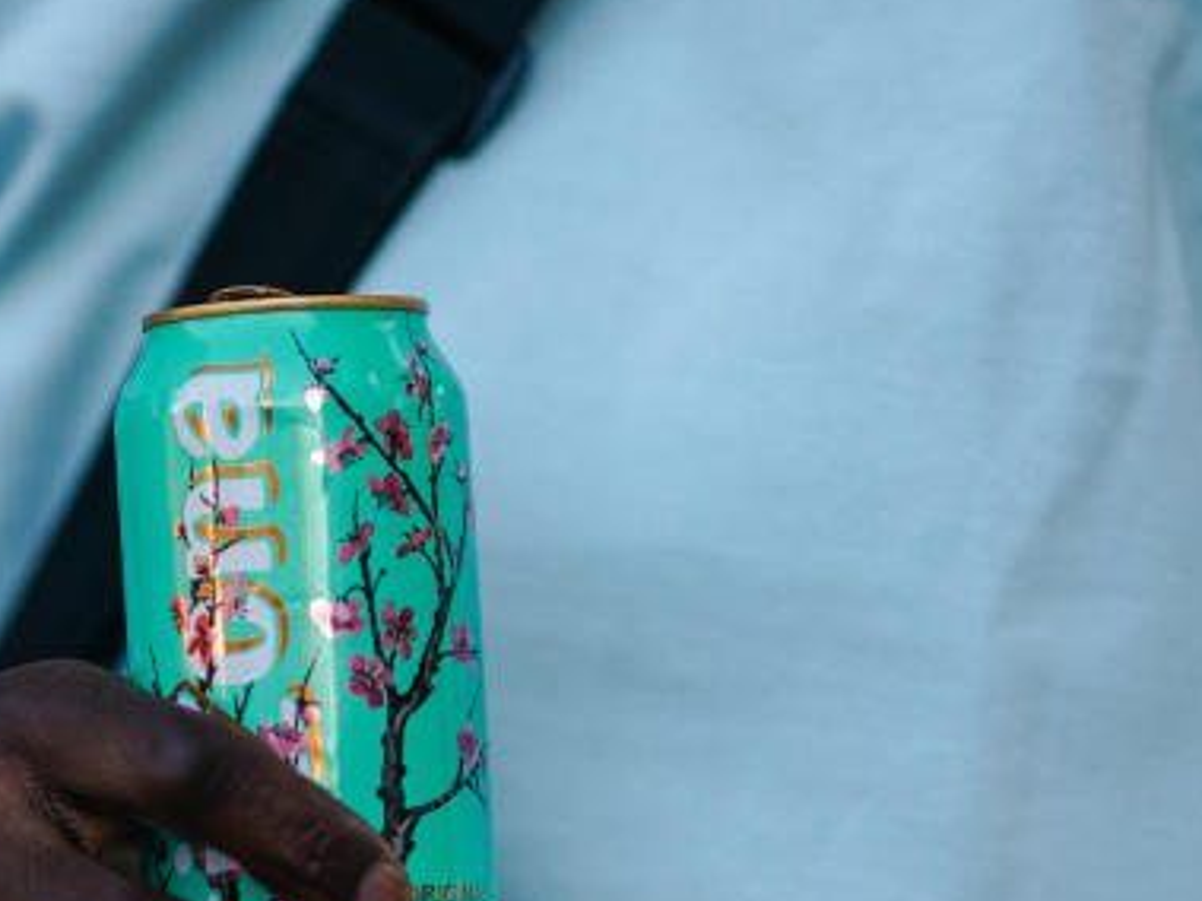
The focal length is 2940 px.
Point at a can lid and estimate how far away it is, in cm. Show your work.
Location: (274, 302)
Opposite edges: (144, 322), (426, 302)
Size in the image = sqrt((426 - 144)^2 + (322 - 302)^2) = 283 px
Real size: about 5.1 cm
Distance from the camera = focal length * real size / size in the image = 2940 * 5.1 / 283 = 53.0 cm
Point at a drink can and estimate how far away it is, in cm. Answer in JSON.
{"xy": [328, 677], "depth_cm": 52.8}
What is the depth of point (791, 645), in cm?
61.2
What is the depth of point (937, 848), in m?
0.604
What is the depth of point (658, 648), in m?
0.617
